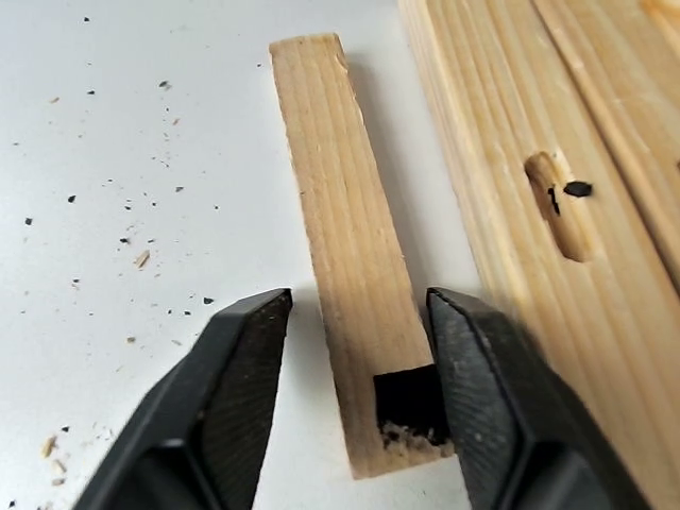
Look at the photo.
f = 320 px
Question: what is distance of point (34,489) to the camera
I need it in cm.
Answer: 9 centimetres

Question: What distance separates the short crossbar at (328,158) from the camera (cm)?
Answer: 11 centimetres

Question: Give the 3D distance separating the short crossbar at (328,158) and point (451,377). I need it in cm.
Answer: 8 centimetres

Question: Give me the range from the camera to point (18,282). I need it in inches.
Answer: 4 inches

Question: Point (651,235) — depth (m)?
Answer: 0.10 metres

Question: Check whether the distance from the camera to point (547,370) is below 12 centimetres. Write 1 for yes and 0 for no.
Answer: 1

